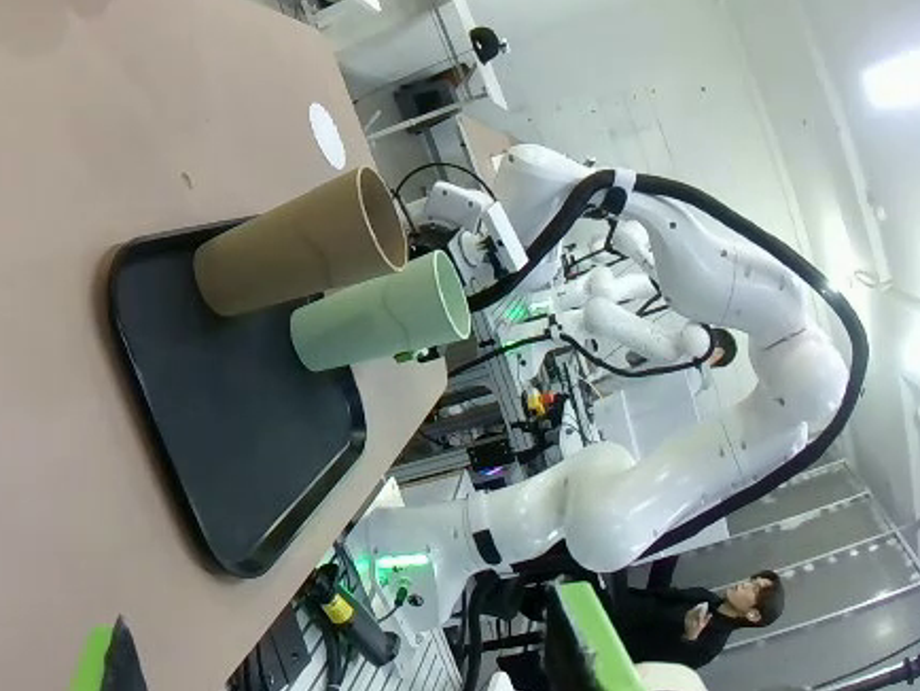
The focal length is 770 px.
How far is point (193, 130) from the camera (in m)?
0.688
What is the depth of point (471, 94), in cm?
426.0
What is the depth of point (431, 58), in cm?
421.0
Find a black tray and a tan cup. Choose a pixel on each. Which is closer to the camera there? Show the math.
Black tray: at (261, 433), depth ≈ 64.2 cm
Tan cup: at (331, 238), depth ≈ 55.2 cm
Depths: 55.2 < 64.2
Closer to the camera: tan cup
